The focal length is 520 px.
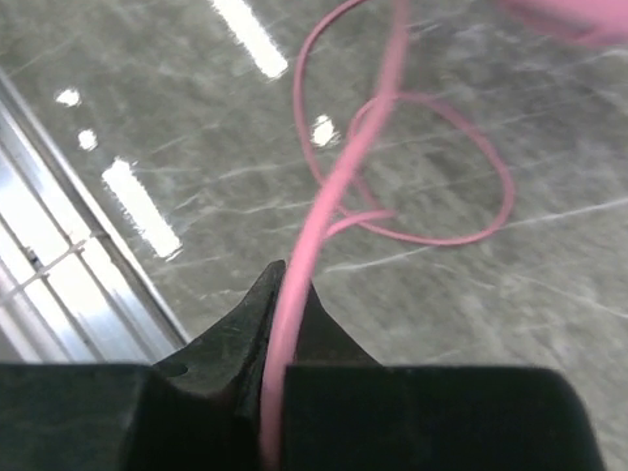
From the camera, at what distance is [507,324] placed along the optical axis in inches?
14.55

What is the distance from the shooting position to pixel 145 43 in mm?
355

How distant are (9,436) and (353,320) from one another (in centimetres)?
33.9

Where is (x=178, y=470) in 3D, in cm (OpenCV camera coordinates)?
(-1.1, 1.9, 4.2)

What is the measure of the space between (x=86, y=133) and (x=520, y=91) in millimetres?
311

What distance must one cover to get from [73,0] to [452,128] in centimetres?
28.6

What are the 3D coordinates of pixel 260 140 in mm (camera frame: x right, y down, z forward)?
(-38, -67, 360)

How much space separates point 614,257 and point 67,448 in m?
0.413

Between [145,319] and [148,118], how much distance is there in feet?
0.460

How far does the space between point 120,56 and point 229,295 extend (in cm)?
18.6

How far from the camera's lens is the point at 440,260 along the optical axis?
367 mm

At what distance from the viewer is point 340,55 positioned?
362 mm

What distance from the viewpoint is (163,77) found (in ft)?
1.167

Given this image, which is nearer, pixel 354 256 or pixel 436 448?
pixel 436 448

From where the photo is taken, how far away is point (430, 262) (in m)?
0.366

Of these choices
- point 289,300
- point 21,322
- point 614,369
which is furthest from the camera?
point 614,369

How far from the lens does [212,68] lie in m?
0.357

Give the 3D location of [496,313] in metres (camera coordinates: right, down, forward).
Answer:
(0.129, 0.055, 0.369)

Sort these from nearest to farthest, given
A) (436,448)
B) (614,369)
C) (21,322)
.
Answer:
(436,448), (21,322), (614,369)

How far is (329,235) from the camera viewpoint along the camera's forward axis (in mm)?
358

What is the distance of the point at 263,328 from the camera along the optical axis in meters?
0.098

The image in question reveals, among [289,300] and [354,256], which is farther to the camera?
[354,256]

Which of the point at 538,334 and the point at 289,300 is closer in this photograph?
the point at 289,300
